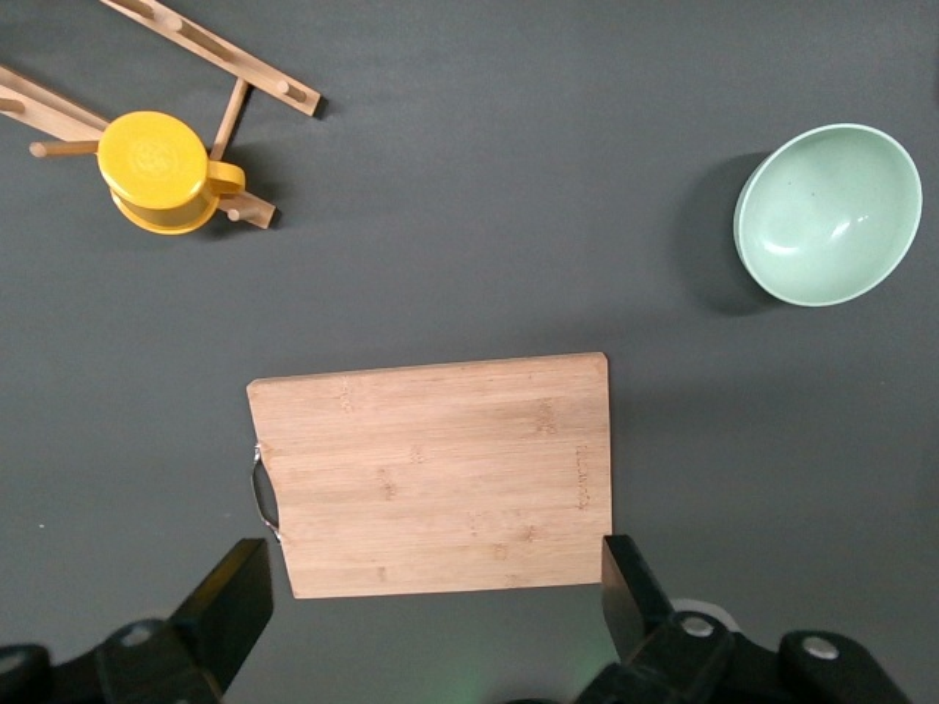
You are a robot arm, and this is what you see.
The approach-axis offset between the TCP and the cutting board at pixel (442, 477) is 15 in.
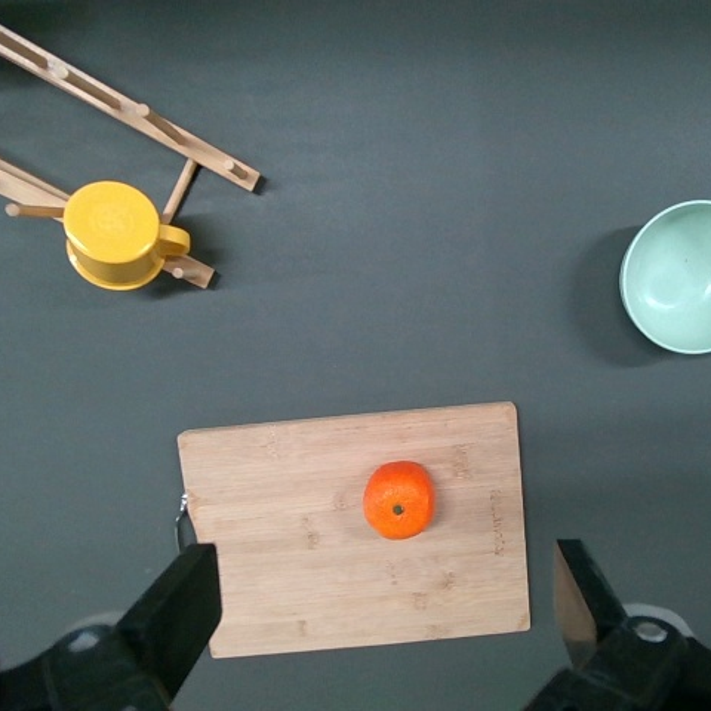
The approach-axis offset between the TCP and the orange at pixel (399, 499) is 14 in.
